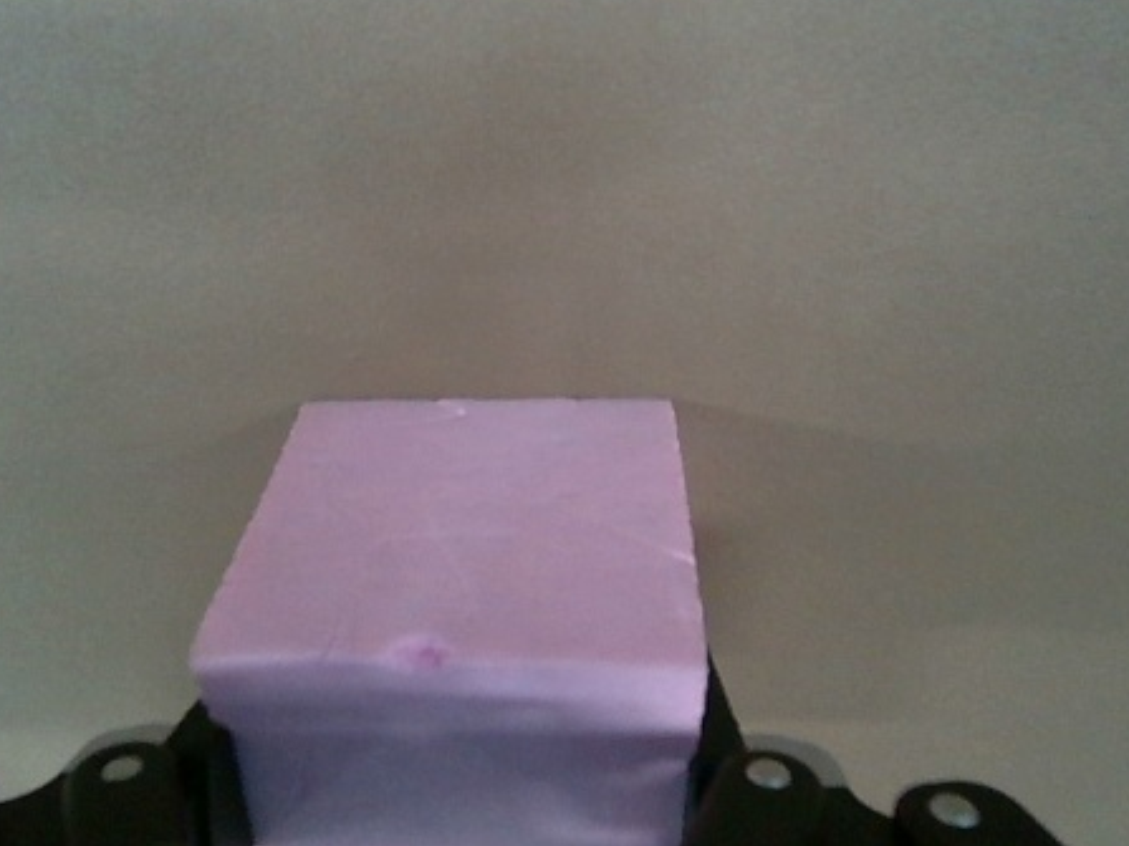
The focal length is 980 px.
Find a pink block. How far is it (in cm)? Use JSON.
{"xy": [448, 652], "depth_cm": 11.3}
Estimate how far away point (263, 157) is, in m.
0.143
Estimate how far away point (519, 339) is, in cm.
15.6
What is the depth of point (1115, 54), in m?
0.130
